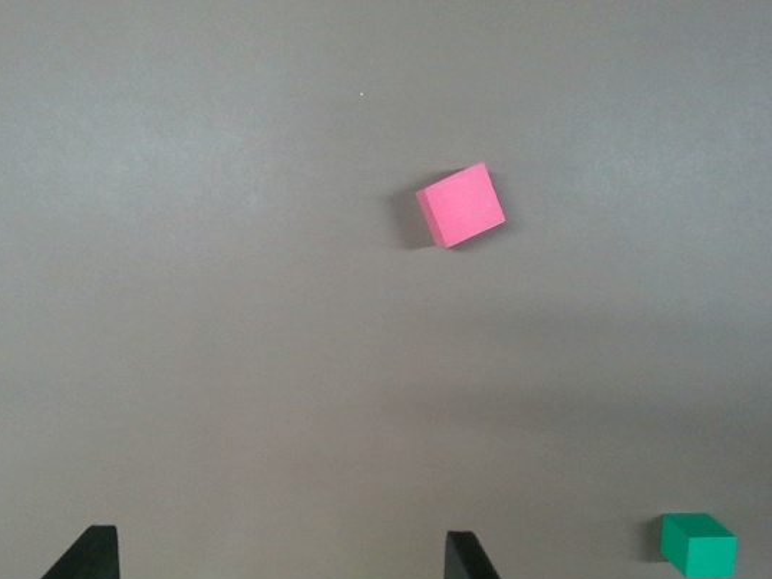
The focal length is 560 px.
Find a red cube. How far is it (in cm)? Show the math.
Position in the image: (462, 207)
Endpoints: (427, 221), (496, 192)
Size in pixels = sqrt((496 - 427)**2 + (221 - 192)**2) = 75 px
True size ~ 6.7 cm
Depth = focal length * true size / size in pixels = 560 * 6.7 / 75 = 50.0 cm
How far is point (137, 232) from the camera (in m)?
0.596
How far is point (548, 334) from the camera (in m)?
0.597
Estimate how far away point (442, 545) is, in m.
0.659
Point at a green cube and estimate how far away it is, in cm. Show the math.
Position in the image: (696, 546)
Endpoints: (697, 513), (697, 578)
Size in pixels = 578 - 513 = 65 px
True size ~ 7.1 cm
Depth = focal length * true size / size in pixels = 560 * 7.1 / 65 = 61.2 cm
